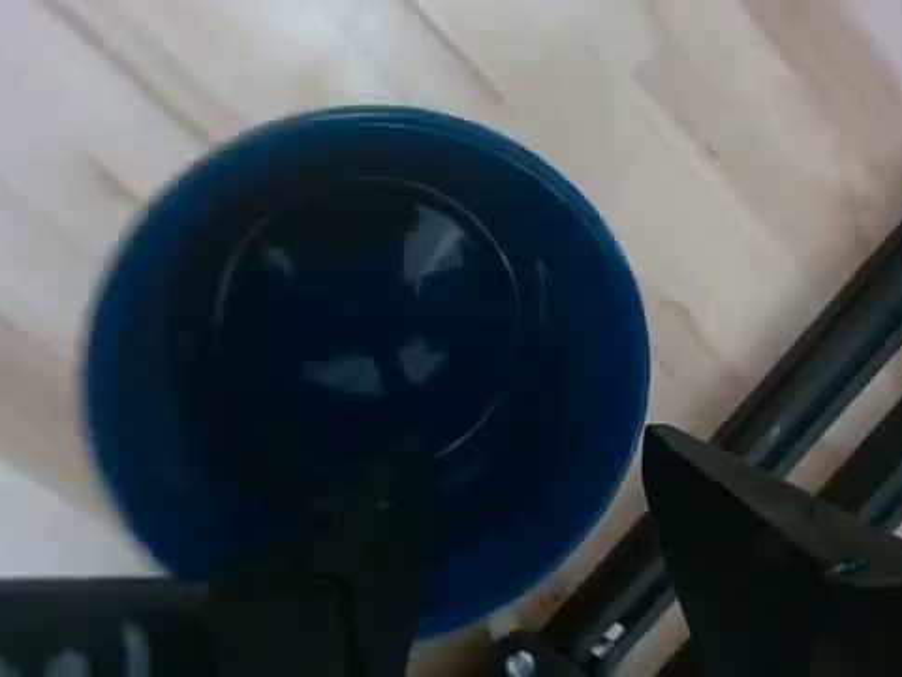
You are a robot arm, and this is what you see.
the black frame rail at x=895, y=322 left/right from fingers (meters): right 0.134
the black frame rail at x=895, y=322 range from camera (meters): 0.212
